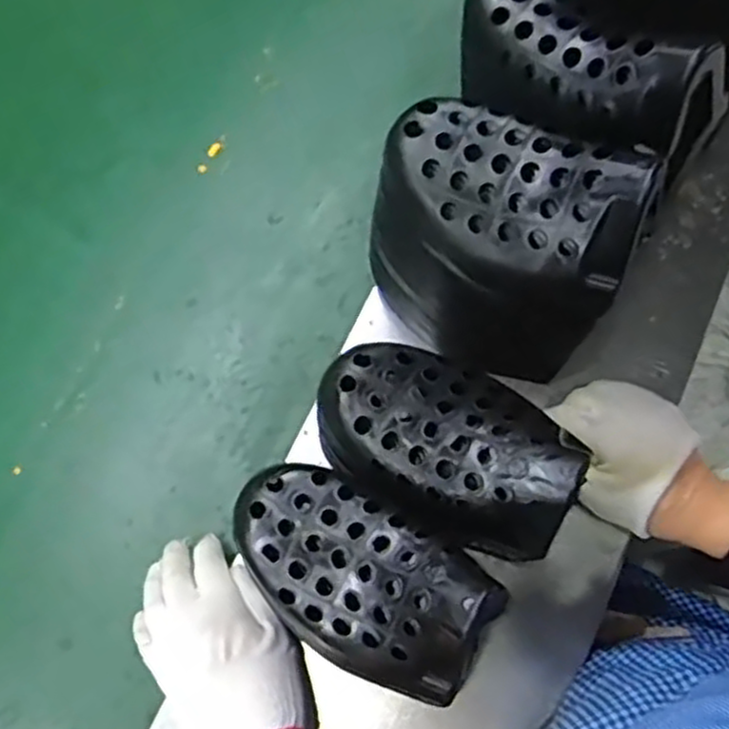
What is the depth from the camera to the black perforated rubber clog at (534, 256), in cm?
47.0
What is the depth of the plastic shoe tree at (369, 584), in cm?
38.1
